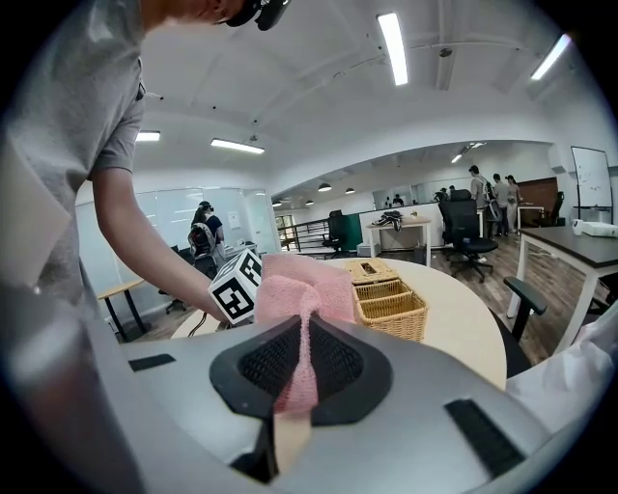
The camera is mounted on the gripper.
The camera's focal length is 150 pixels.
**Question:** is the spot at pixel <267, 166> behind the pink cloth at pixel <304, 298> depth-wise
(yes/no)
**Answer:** Yes.

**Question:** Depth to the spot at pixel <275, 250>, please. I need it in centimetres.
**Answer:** 488.5 centimetres.

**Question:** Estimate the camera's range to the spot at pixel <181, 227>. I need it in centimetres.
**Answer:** 265.2 centimetres.

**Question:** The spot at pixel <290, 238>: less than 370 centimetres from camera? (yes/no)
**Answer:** No.

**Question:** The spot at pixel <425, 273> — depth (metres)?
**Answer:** 0.481 metres.

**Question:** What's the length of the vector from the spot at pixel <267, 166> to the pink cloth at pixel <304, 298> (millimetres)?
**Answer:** 5307 millimetres.

